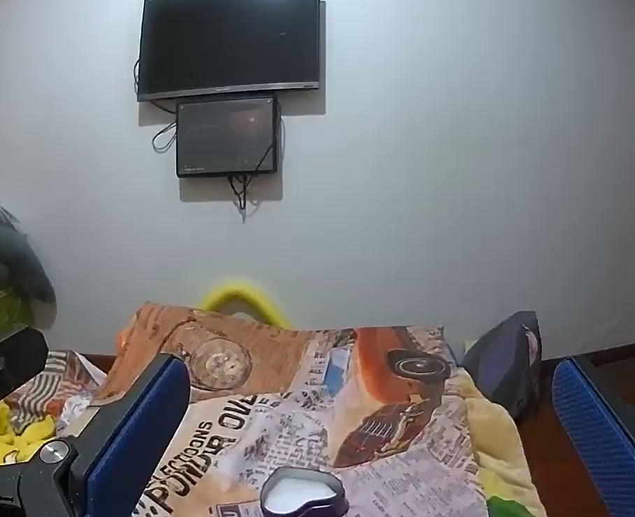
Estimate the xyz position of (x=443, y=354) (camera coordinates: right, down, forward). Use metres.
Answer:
(0.277, 0.218, 0.923)

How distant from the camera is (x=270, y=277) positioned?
1700 mm

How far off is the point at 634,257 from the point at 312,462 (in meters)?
1.937

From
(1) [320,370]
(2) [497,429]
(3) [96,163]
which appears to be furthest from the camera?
(3) [96,163]

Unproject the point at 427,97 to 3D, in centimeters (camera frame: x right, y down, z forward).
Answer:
(42.1, -63.0, 156.6)

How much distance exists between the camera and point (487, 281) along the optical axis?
170.5cm

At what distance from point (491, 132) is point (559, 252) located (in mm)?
614

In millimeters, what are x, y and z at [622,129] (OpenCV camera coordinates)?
(1402, -595, 1572)

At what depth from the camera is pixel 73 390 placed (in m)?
1.048

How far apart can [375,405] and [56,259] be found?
5.215 feet

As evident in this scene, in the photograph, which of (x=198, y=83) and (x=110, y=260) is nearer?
(x=198, y=83)

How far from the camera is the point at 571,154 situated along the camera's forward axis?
1600 mm

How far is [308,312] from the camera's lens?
1.724 meters

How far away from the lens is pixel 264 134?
1529mm

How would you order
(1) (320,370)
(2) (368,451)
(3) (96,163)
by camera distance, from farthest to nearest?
(3) (96,163), (1) (320,370), (2) (368,451)

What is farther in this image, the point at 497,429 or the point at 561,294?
the point at 561,294

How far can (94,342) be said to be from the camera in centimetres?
175.7

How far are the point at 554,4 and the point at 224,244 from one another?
5.858 feet

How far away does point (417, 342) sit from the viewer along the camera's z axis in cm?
97.5

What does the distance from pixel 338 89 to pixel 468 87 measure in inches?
20.72

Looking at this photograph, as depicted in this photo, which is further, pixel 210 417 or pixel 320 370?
pixel 320 370

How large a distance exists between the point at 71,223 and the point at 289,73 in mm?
1113

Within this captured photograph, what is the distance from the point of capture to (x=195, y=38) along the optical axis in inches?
57.45
